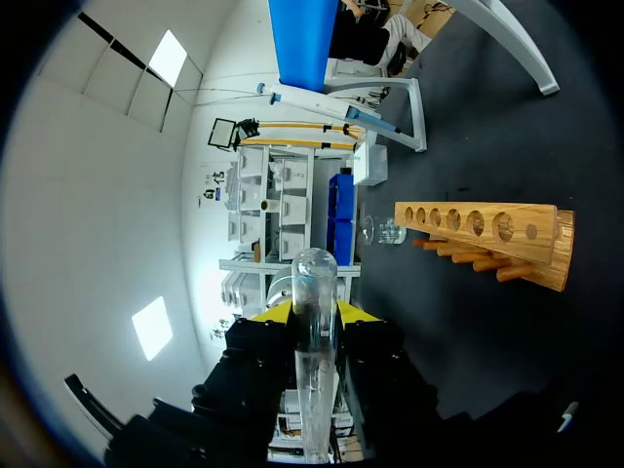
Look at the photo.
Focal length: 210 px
- Tell me the distance from the camera to the tube at (314, 331). Use centimetres. Write numbers in words.
- eleven centimetres
- Now determine: pixel (213, 365) or pixel (446, 320), which is farther from the camera?
- pixel (213, 365)
- How far is pixel (324, 336) from me, looking through this camera (centimetres)? Write numbers in words.
- eleven centimetres
- Looking at this photo, what's the depth of pixel (233, 370) (centimetres)? Write numbers in words.
- seven centimetres
- What's the distance from my viewpoint to pixel (331, 95) (centimetres)? Write numbers in words.
- two hundred twenty-one centimetres
